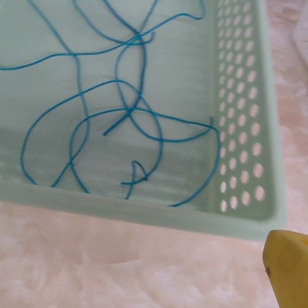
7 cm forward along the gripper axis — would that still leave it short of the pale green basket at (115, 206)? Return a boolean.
false
